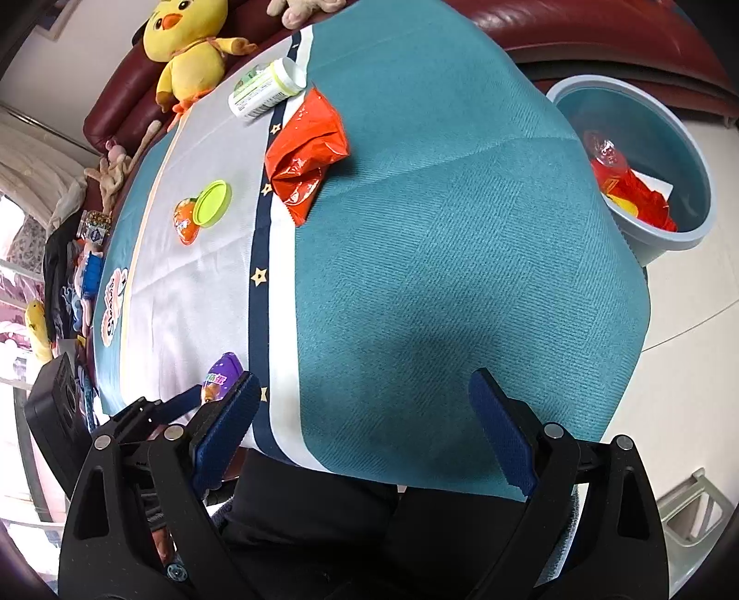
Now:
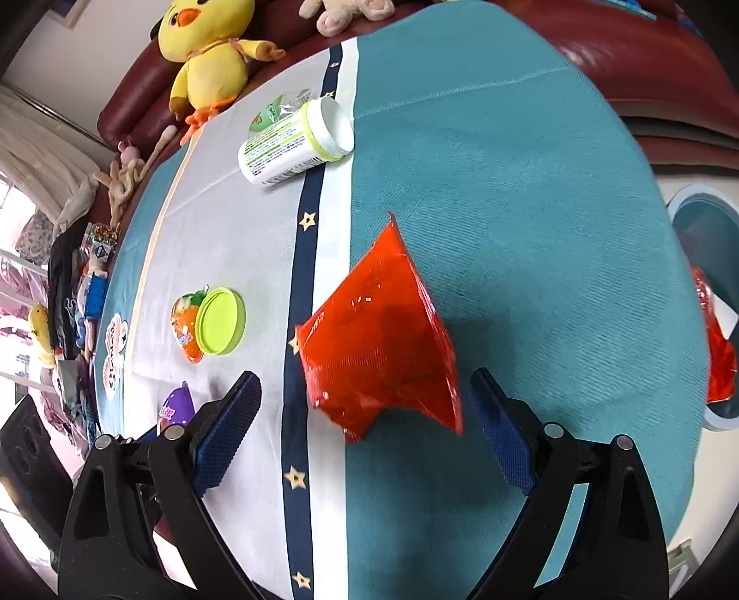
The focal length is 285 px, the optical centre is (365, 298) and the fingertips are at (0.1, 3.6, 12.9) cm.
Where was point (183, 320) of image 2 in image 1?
[184, 212]
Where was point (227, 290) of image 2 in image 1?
[219, 181]
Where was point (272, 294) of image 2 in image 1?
[251, 174]
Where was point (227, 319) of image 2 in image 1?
[217, 198]
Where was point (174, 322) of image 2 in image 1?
[177, 214]
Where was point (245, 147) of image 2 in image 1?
[233, 95]
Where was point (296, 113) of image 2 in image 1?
[266, 68]
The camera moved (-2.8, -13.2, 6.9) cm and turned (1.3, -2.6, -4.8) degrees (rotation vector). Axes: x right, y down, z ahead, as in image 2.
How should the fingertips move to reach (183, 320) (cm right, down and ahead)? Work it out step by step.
Match in image 1: (184, 212)
Lens distortion: too large to triangulate
Depth: about 21.6 cm
Right of the camera: about -16.2 cm
Down from the camera: about 2.0 cm
From the fingertips = (right, down, depth) - fingertips = (-16.2, 2.0, 21.6) - (0.1, 3.6, 12.9) = (-16.3, -1.6, 8.7) cm
Between the fingers? no
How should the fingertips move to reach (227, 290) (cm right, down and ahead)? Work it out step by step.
Match in image 1: (219, 181)
Lens distortion: too large to triangulate
Depth: about 21.1 cm
Right of the camera: about -11.2 cm
Down from the camera: about -0.6 cm
From the fingertips = (right, down, depth) - fingertips = (-11.2, -0.6, 21.1) - (0.1, 3.6, 12.9) = (-11.3, -4.2, 8.2) cm
Between the fingers? no
